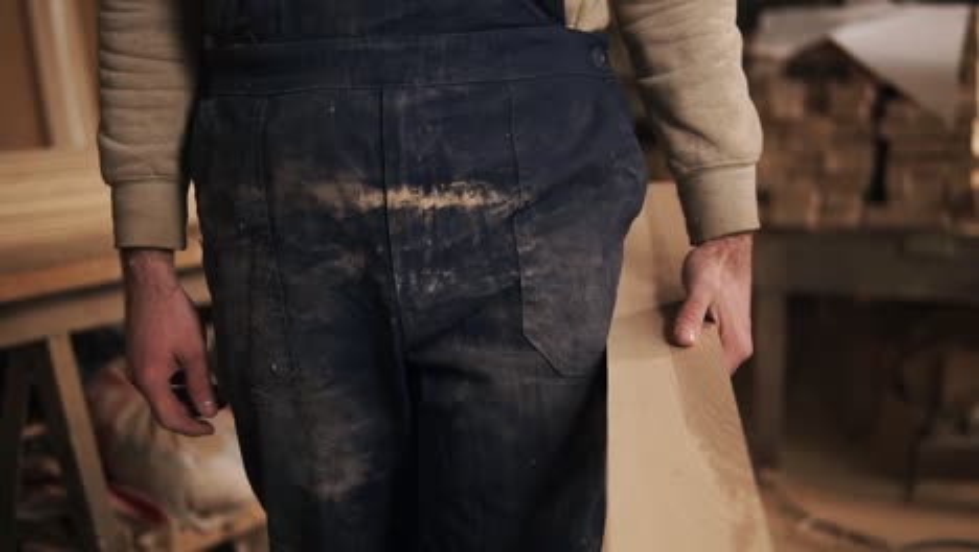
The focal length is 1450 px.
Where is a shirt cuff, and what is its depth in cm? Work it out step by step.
Position in the image: (720, 201)
Endpoints: (687, 220), (754, 182)
Size in pixels = sqrt((754 - 687)**2 + (220 - 182)**2) = 77 px
Physical size ~ 7.1 cm
Depth = focal length * physical size / size in pixels = 1450 * 7.1 / 77 = 133.7 cm
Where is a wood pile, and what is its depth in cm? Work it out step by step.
Position in the image: (816, 139)
Endpoints: (816, 49), (821, 226)
Size in pixels = sqrt((821 - 816)**2 + (226 - 49)**2) = 177 px
Physical size ~ 33.8 cm
Depth = focal length * physical size / size in pixels = 1450 * 33.8 / 177 = 276.9 cm
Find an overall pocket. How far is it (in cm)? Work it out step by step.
Position in the image: (572, 214)
Endpoints: (570, 375), (574, 76)
Size in pixels = sqrt((574 - 570)**2 + (375 - 76)**2) = 299 px
Physical size ~ 25.4 cm
Depth = focal length * physical size / size in pixels = 1450 * 25.4 / 299 = 123.2 cm
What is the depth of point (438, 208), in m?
1.20
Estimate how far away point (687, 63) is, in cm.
131.7
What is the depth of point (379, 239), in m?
1.21
